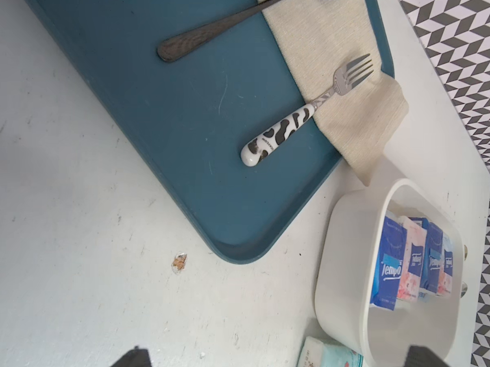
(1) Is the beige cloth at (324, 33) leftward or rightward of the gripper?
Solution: right
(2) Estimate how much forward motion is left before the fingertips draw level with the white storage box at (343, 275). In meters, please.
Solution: 0.128 meters
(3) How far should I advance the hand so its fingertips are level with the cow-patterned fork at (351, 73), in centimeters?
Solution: 24.2 centimeters
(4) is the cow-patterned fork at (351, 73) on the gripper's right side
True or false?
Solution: true
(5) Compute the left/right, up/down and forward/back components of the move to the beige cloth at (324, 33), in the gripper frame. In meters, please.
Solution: 0.061 meters to the right; 0.100 meters up; 0.233 meters forward
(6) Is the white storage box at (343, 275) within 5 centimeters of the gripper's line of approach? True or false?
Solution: false
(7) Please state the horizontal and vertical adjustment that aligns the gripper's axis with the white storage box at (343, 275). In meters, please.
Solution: 0.075 meters to the right; 0.084 meters down
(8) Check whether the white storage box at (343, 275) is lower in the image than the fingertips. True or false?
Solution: false
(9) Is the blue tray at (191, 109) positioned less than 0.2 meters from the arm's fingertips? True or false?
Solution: true
